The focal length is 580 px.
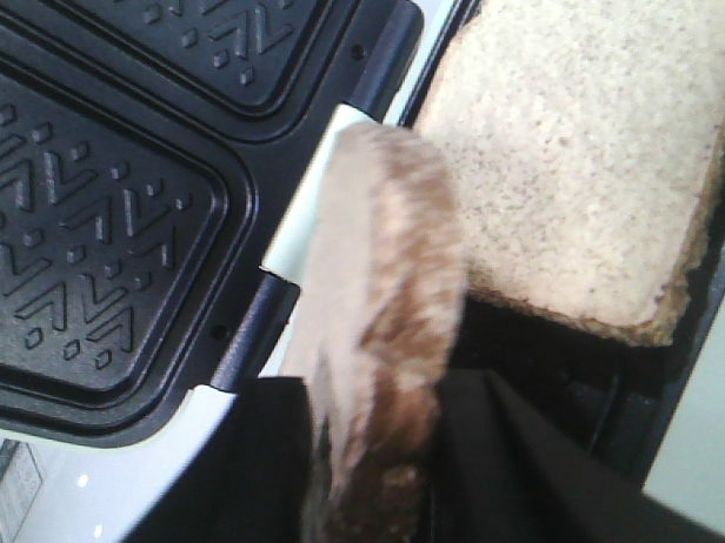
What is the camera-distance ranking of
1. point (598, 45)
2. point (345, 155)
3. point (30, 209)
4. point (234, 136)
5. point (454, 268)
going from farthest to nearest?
point (234, 136) → point (30, 209) → point (598, 45) → point (345, 155) → point (454, 268)

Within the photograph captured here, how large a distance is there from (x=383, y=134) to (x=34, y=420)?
16.7 cm

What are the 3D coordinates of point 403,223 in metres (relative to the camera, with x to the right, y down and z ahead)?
(0.007, -0.008, 0.103)

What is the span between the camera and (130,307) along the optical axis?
0.221 metres

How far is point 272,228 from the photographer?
0.780 feet

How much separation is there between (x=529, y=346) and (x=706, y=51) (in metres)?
0.086

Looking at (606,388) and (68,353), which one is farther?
(68,353)

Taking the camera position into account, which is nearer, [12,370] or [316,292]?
[316,292]

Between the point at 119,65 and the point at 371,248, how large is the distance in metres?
0.149

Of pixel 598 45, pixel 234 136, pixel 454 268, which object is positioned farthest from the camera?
pixel 234 136

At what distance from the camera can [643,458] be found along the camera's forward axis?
13.4cm

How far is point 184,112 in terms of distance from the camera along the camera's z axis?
21.7 centimetres

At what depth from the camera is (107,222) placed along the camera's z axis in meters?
0.213

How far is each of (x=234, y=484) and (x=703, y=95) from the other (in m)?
0.135

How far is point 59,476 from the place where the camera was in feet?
1.482

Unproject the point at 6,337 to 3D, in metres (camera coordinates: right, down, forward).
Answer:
(-0.124, 0.023, 0.203)

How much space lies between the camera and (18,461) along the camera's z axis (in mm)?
516

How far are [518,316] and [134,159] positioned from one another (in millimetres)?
147

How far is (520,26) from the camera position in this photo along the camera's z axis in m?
0.189

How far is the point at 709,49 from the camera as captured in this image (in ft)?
0.466

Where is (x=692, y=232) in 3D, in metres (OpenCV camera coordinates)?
(0.075, -0.009, 0.133)

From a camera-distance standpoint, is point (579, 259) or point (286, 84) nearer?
point (579, 259)

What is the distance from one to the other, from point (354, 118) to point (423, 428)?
0.171 metres
